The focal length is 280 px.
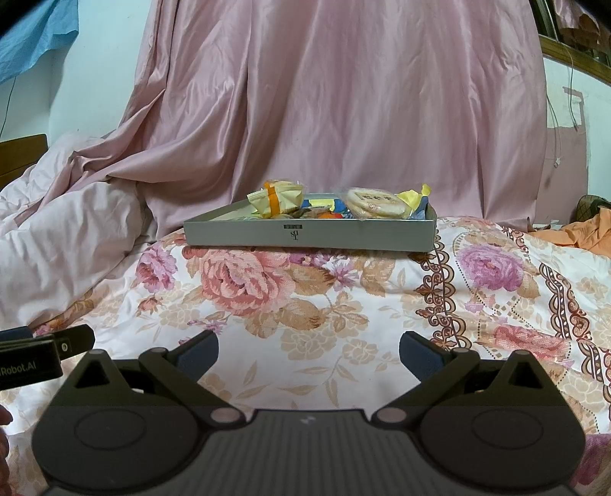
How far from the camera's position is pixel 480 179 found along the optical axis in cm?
59.2

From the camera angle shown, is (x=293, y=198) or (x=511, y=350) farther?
(x=293, y=198)

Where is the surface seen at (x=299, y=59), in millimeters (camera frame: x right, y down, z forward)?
(-24, -507, 564)

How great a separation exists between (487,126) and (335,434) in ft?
2.419

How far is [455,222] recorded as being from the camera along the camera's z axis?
38.9 cm

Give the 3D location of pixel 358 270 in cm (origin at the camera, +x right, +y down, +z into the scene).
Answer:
(5.8, 0.6, 33.4)

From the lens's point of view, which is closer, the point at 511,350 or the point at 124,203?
the point at 511,350

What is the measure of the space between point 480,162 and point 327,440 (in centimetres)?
73.8

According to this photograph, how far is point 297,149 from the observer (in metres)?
0.631

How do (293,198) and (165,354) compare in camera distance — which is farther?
(293,198)

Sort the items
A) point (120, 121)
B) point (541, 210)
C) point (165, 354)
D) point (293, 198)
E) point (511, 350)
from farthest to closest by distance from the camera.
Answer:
point (541, 210)
point (120, 121)
point (293, 198)
point (511, 350)
point (165, 354)

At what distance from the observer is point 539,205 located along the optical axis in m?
0.563

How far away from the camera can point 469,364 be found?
74mm

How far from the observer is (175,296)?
0.388 metres

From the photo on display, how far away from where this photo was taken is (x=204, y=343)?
0.106m

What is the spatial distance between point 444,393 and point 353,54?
669mm

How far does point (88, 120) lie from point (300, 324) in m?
1.198

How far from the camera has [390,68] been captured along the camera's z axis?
1.562ft

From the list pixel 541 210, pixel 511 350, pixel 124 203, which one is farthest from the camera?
pixel 541 210

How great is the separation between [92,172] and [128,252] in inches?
9.28

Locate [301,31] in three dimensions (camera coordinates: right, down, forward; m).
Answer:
(-0.020, -0.581, 0.527)

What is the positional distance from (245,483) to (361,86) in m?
0.648

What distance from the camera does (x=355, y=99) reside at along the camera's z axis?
0.531 m
